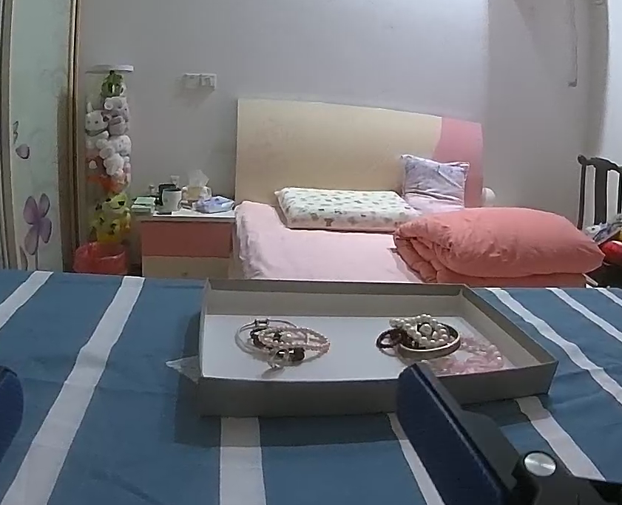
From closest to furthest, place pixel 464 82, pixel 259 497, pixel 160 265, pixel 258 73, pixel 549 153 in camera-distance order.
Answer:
1. pixel 259 497
2. pixel 160 265
3. pixel 258 73
4. pixel 464 82
5. pixel 549 153

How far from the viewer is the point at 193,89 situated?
219.6 centimetres

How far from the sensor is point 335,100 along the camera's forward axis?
2371mm

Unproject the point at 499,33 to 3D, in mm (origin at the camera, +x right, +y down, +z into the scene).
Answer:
(1261, -1334, 2465)

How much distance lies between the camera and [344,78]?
7.702 ft

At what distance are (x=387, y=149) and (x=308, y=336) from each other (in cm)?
212.7

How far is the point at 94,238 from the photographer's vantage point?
2119mm

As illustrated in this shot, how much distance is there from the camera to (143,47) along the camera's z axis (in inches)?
81.59

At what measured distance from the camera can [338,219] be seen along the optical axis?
203.0cm

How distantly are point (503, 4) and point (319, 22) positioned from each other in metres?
1.272

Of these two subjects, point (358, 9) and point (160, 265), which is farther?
point (358, 9)

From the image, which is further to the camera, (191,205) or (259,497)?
(191,205)

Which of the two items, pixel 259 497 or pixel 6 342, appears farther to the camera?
pixel 6 342

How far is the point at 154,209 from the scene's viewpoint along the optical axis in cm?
205.5

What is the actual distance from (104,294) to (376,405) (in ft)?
1.104

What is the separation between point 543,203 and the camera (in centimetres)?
284.5

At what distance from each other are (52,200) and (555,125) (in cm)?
309.5

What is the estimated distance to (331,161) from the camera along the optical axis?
2382 millimetres

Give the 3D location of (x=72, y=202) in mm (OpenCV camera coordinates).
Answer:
(-1236, -262, 2131)

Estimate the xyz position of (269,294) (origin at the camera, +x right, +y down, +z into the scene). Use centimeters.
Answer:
(-4.5, 4.6, 50.0)

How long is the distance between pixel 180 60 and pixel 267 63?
0.458 meters

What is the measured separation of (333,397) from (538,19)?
3.138 metres

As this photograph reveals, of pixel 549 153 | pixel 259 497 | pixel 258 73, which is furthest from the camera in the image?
pixel 549 153
